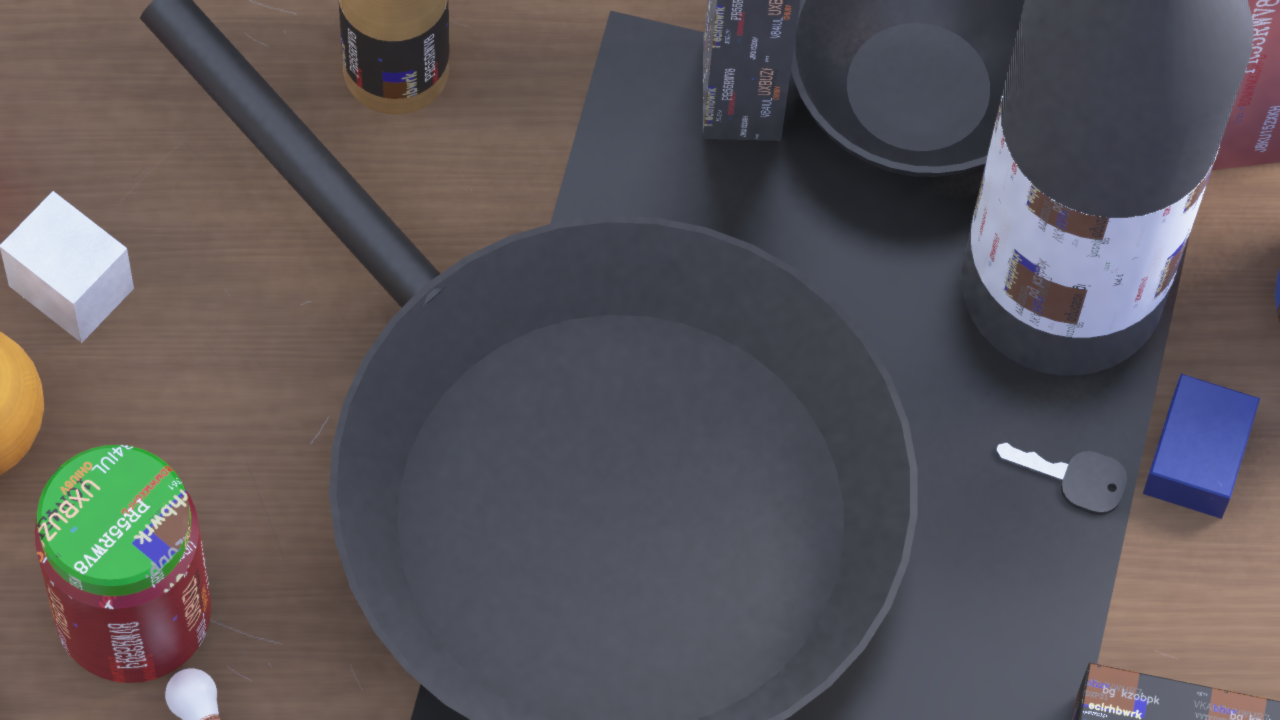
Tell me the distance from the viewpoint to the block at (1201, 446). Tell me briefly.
Close to 182 cm.
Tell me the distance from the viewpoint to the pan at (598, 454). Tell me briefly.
Close to 184 cm.
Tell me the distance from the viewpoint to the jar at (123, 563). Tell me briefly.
Close to 169 cm.
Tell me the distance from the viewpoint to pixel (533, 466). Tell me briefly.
Close to 183 cm.
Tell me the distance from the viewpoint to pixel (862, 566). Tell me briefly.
Close to 180 cm.
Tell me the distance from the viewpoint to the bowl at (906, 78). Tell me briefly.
Close to 191 cm.
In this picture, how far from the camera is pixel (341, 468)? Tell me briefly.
Around 179 cm.
